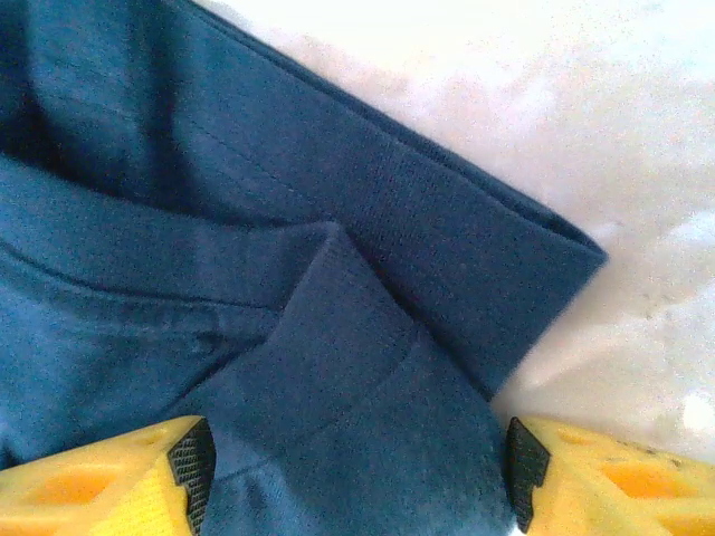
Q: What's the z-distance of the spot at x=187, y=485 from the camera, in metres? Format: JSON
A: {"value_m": 0.082}
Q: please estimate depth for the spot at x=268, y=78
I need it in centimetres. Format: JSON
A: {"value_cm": 9.3}
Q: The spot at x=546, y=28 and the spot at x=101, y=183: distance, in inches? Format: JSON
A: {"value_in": 4.2}
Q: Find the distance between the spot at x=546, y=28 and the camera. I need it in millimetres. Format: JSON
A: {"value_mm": 72}
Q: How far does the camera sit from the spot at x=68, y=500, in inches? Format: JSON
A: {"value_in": 2.7}
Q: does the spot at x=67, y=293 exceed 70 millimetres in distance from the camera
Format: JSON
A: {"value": true}
